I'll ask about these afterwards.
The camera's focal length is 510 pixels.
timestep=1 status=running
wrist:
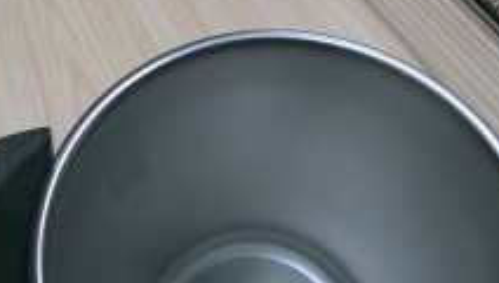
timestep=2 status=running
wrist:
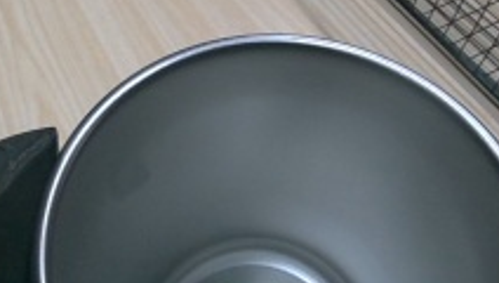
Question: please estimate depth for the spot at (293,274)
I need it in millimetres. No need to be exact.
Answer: ~112 millimeters

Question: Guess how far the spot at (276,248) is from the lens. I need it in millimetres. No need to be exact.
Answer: ~113 millimeters

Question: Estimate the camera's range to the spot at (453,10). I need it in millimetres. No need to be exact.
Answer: ~299 millimeters

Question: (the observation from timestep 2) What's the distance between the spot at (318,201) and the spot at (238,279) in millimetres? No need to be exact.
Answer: ~24 millimeters

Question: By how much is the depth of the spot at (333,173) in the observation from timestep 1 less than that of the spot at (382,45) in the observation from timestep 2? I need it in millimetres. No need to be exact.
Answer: 179 millimeters

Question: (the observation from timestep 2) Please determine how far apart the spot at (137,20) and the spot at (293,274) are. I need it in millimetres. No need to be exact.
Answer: ~207 millimeters

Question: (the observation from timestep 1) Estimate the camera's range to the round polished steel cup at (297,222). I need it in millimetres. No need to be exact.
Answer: ~110 millimeters

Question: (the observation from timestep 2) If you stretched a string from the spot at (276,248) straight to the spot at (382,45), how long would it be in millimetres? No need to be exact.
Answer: ~197 millimeters

